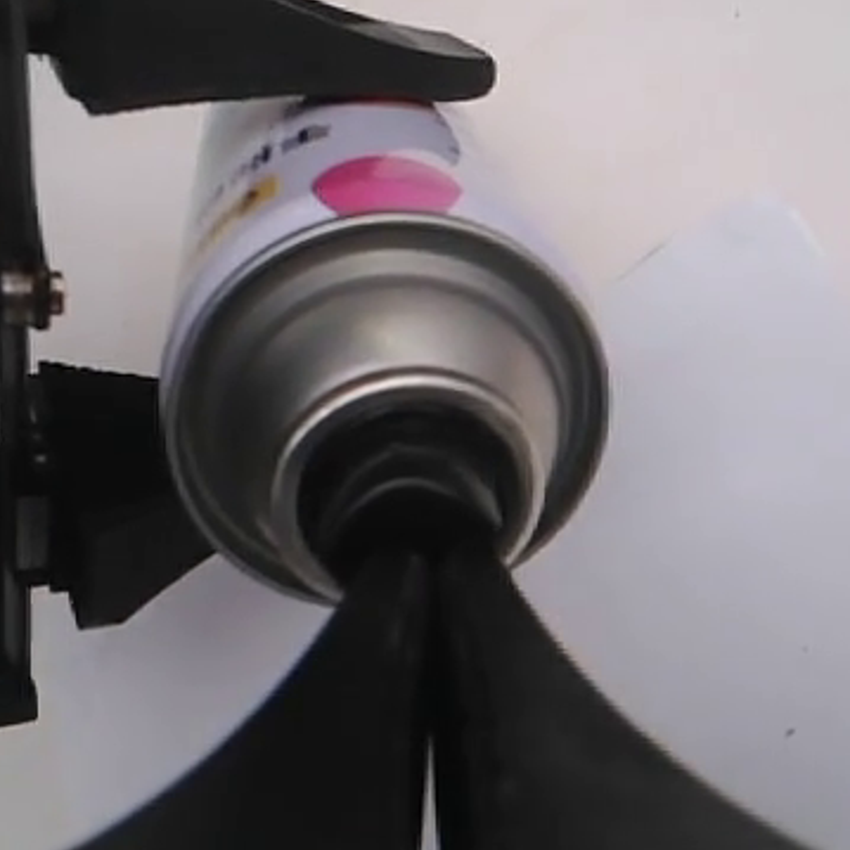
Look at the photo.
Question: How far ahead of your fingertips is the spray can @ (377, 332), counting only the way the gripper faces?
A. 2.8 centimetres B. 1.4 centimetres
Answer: A

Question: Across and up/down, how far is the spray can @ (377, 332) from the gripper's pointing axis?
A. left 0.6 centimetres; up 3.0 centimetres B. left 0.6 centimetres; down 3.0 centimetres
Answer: A

